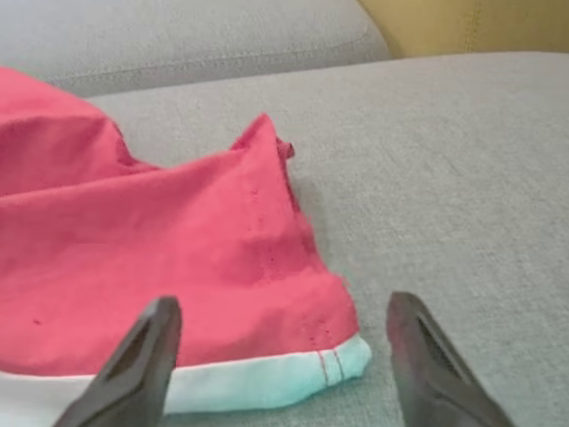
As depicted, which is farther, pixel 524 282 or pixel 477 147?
pixel 477 147

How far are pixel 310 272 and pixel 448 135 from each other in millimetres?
141

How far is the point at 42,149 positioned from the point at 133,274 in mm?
79

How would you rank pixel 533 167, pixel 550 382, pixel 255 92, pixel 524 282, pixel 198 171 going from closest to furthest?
pixel 550 382 < pixel 524 282 < pixel 198 171 < pixel 533 167 < pixel 255 92

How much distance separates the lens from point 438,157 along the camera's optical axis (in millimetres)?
258

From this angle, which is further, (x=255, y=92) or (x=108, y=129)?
(x=255, y=92)

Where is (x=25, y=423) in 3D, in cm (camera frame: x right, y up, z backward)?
(-7.1, -5.7, -13.3)

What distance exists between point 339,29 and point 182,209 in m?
0.409

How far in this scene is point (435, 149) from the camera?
26.5 cm

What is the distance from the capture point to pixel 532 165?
0.251 m

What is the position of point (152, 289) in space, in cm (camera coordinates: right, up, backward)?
(-4.6, -2.7, -17.8)

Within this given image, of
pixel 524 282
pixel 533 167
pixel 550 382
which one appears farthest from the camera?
pixel 533 167

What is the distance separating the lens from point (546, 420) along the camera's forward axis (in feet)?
0.472

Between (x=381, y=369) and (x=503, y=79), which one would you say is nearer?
(x=381, y=369)

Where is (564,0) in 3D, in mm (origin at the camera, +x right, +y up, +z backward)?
(261, 198, -501)

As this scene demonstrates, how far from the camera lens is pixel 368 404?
14.9 cm

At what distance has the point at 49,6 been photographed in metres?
0.589

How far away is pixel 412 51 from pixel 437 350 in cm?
57.2

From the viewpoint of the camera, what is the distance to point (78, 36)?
53.7 centimetres

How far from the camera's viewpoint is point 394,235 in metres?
0.208

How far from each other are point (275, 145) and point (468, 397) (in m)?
0.150

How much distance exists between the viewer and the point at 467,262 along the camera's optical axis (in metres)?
0.195

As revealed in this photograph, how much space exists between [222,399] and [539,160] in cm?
19.7
